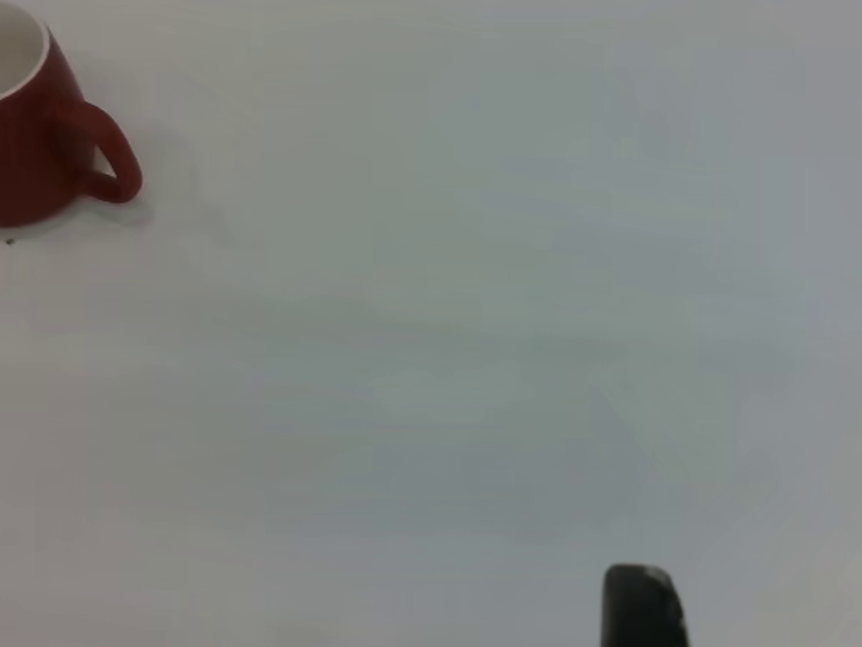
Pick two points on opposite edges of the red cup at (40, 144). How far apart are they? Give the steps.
Real span ~ 10.2 cm
Edges: (40, 21), (40, 219)
Apparent span = 219 - 21 = 198 px
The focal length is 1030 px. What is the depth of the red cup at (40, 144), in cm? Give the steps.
Distance = focal length * real span / apparent span = 1030 * 10.2 / 198 = 53.1 cm
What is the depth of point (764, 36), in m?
0.675
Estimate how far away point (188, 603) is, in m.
0.465
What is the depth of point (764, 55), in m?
0.666
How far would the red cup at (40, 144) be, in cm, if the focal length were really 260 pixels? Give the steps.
Distance = focal length * real span / apparent span = 260 * 10.2 / 198 = 13.4 cm
